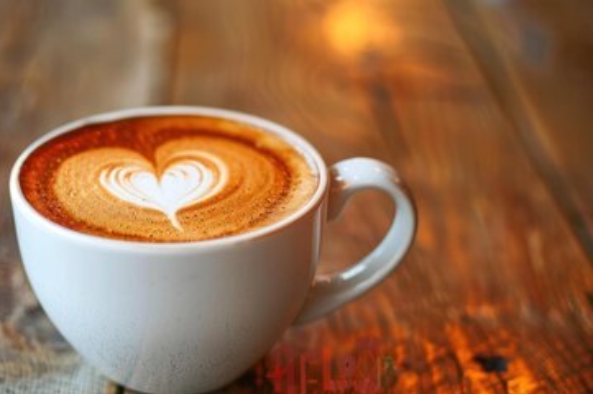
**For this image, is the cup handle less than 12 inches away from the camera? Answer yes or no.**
No.

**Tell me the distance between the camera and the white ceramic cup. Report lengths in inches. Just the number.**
17.2

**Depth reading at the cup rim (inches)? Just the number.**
20.0

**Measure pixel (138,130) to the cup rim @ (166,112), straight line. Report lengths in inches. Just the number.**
0.5

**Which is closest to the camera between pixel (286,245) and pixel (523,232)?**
pixel (286,245)

